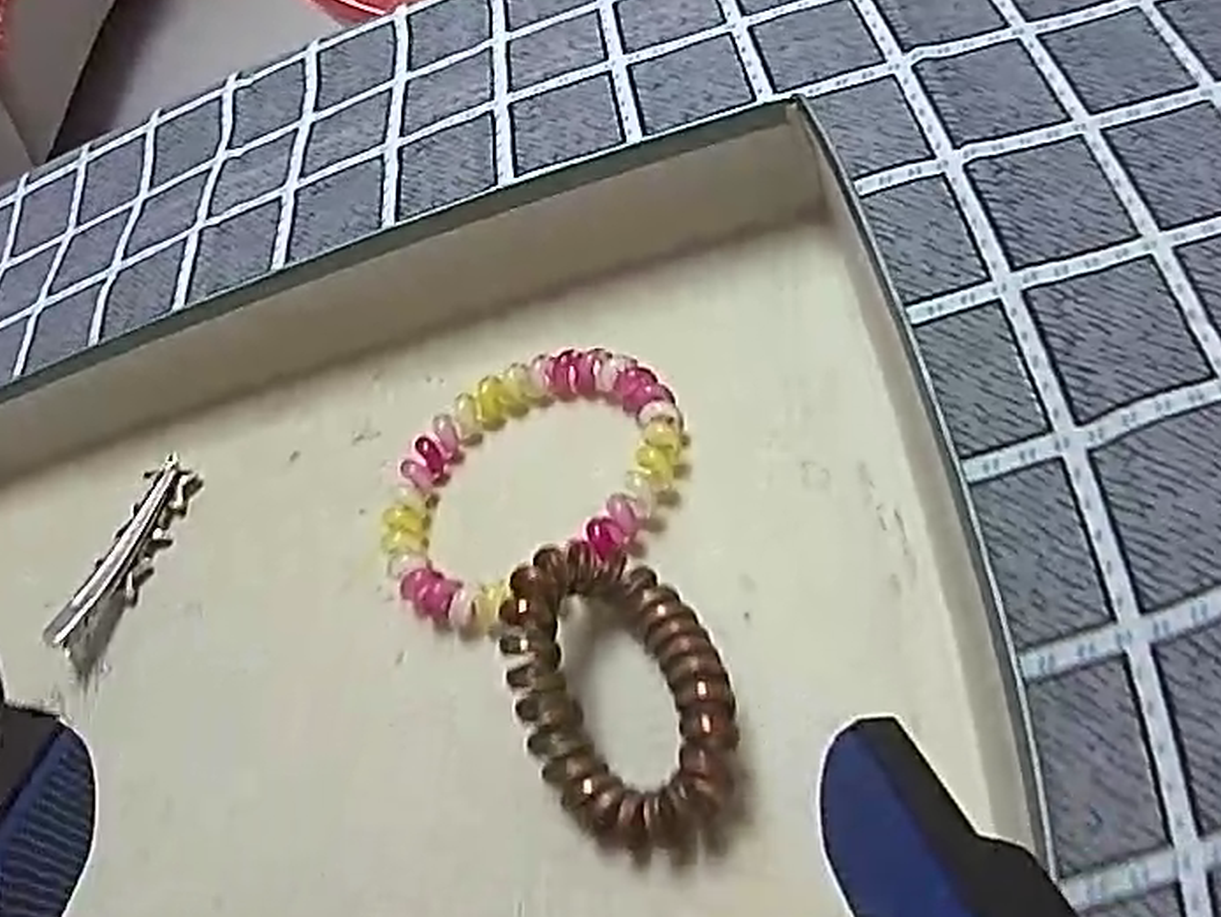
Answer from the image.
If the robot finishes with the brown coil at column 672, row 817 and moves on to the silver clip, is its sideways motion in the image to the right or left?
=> left
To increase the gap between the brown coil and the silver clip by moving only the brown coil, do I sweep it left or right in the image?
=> right
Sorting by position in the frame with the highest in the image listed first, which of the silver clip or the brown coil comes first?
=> the silver clip
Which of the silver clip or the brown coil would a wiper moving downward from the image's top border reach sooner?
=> the silver clip
